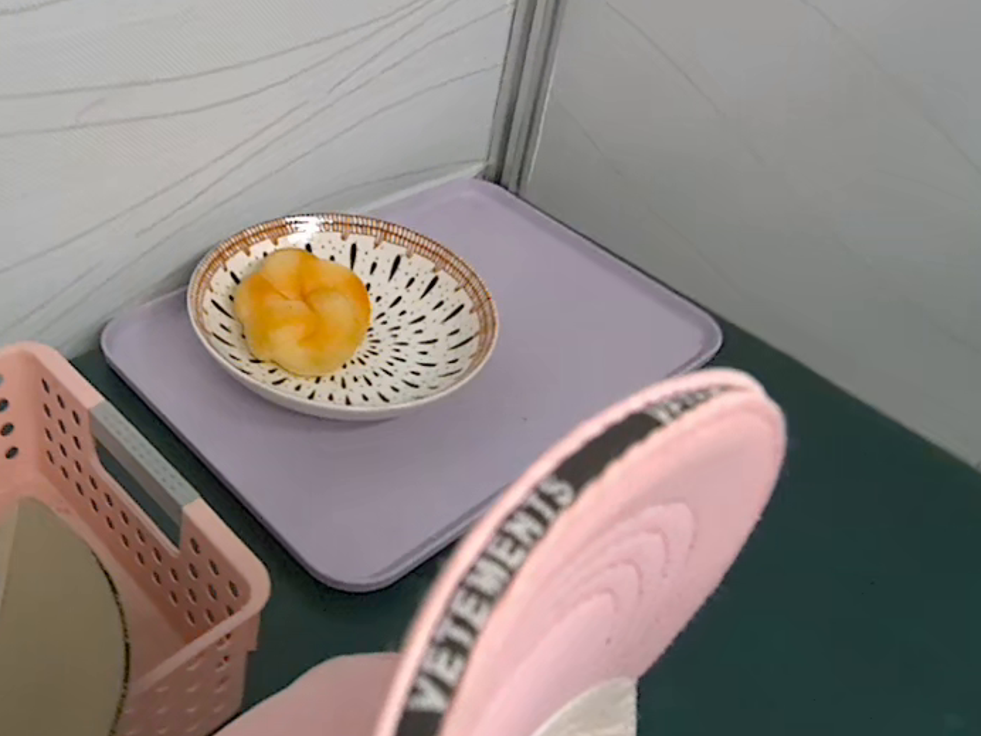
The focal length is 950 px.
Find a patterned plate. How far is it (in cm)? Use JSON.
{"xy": [421, 355], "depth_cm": 63.6}
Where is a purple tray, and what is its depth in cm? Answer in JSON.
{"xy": [365, 497], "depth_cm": 55.5}
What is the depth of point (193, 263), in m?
0.70
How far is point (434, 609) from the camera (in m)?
0.09
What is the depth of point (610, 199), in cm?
83.6
